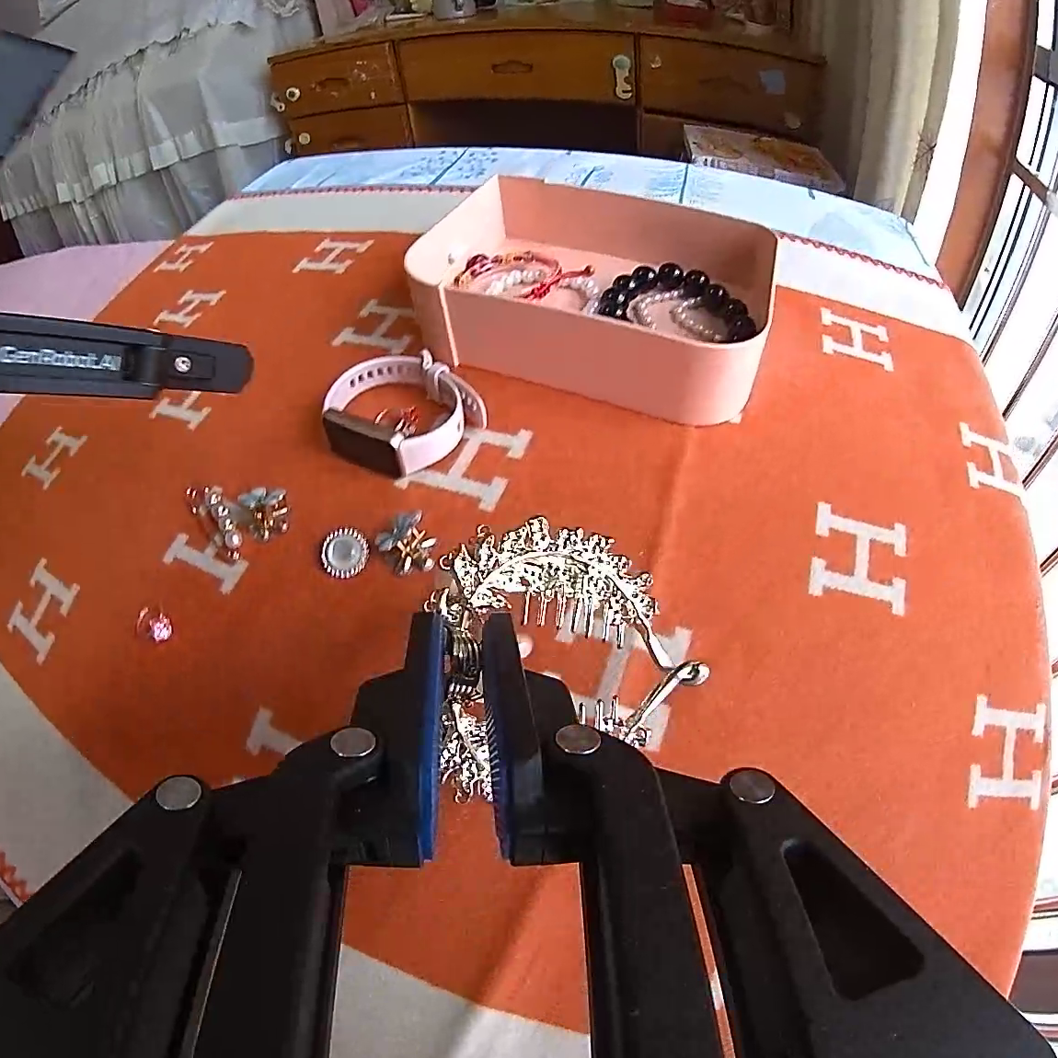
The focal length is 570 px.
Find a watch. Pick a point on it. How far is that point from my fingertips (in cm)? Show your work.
Where the fingertips would meet: at (461, 650), depth ≈ 12.9 cm
Watch: at (394, 449), depth ≈ 22.5 cm
Ahead = object depth − fingertip depth = 22.5 − 12.9 = 9.6 cm
Right of the fingertips ≈ -2.6 cm
Down from the fingertips ≈ -5.5 cm
Straight-line distance = √(ahead² + right² + down²) = √(9.6² + (-2.6)² + (-5.5)²) = 11.4 cm
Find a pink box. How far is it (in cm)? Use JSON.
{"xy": [674, 378], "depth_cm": 21.7}
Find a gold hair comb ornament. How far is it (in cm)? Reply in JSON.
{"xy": [568, 569], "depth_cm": 13.8}
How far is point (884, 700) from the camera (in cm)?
14.8
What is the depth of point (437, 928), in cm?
13.4
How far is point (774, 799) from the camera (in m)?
0.062
